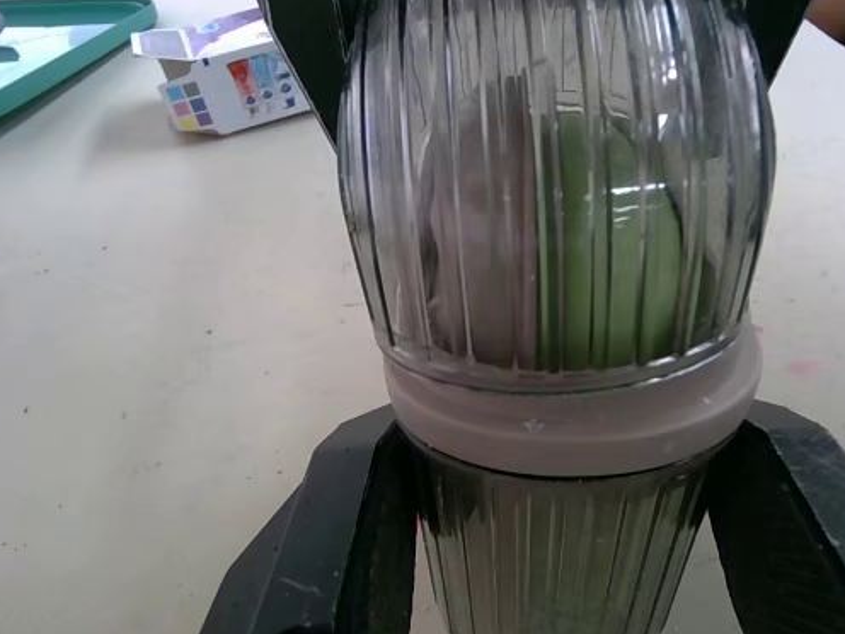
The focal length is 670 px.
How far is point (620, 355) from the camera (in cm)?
6.3
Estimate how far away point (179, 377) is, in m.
0.18
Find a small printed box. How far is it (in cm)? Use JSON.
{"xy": [230, 82], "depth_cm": 29.6}
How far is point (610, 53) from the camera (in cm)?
6.0
